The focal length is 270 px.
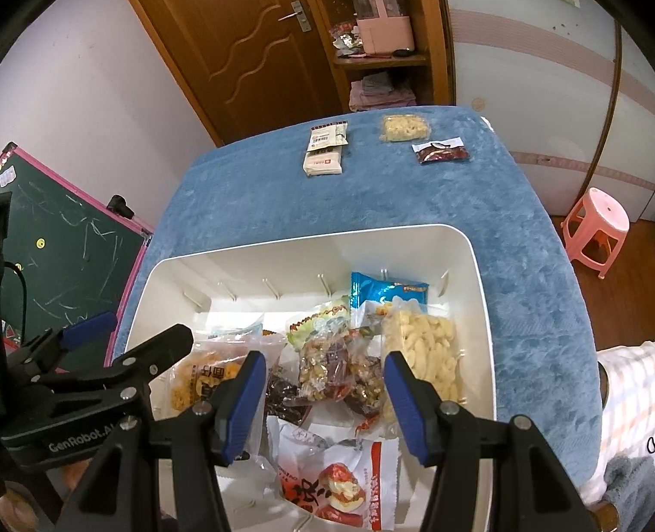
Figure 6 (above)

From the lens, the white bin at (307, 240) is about 21 centimeters away.
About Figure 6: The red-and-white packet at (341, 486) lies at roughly 13 centimeters from the camera.
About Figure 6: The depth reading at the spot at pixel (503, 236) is 25 centimeters.
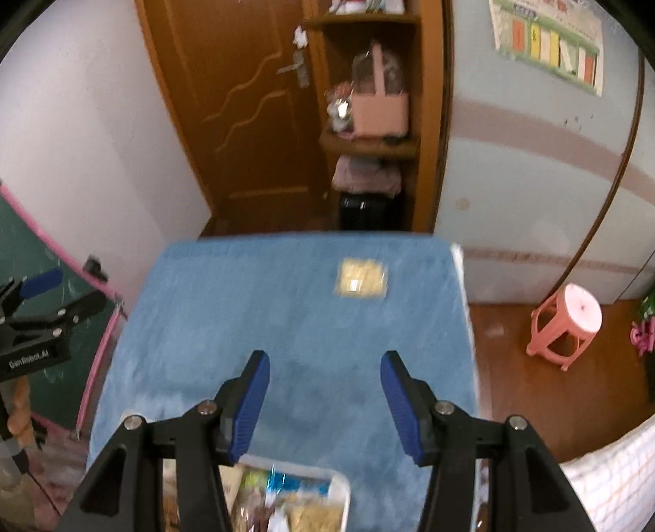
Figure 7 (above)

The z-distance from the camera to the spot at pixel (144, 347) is 40 centimeters.
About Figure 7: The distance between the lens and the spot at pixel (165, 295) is 48 centimeters.
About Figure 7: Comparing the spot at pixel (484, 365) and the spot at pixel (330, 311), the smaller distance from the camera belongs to the spot at pixel (330, 311).
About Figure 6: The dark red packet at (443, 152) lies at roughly 34 centimeters from the camera.
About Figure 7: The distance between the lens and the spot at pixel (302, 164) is 139 centimeters.
